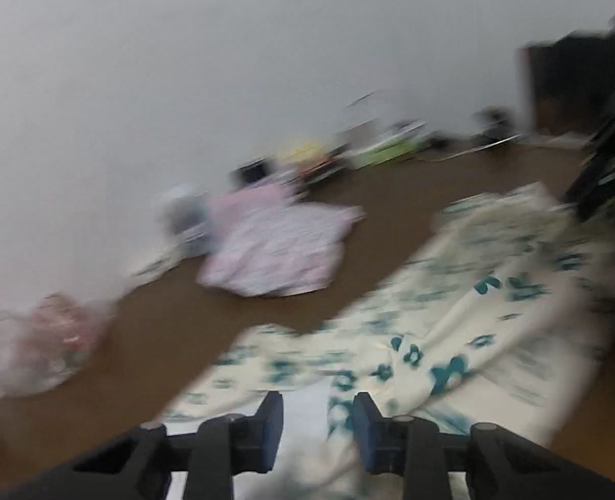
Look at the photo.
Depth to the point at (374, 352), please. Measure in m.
0.285 m
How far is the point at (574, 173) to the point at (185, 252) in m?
0.686 m
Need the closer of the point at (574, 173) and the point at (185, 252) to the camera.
the point at (574, 173)
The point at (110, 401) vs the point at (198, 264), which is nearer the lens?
the point at (110, 401)
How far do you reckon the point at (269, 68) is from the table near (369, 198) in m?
0.373 m
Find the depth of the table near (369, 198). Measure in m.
0.621 m
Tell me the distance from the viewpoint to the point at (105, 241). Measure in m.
0.649 m
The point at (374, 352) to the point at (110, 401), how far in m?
0.321 m
